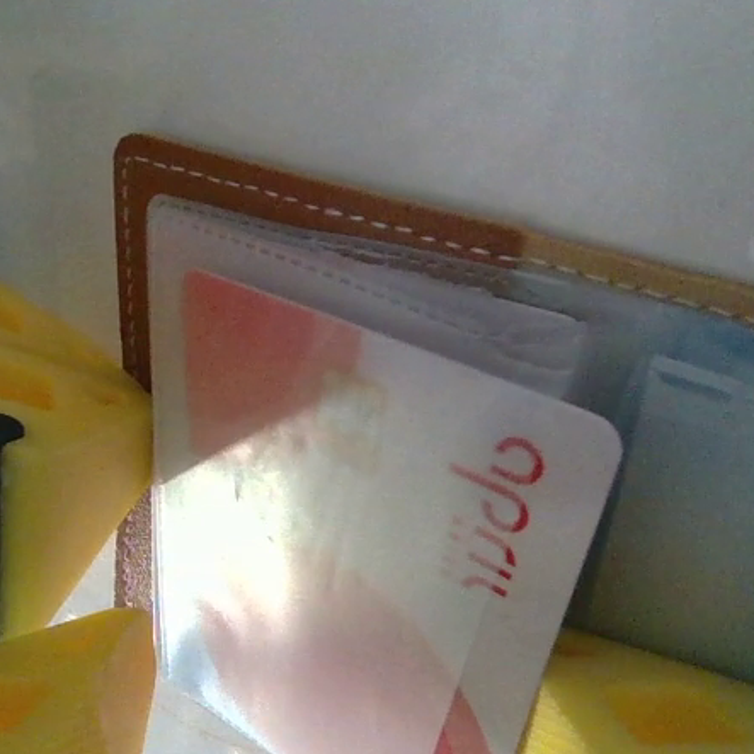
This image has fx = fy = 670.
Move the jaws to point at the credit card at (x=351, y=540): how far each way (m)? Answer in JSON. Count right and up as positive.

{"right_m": 0.005, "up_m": 0.016}

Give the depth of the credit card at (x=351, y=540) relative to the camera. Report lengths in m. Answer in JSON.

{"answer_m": 0.089}

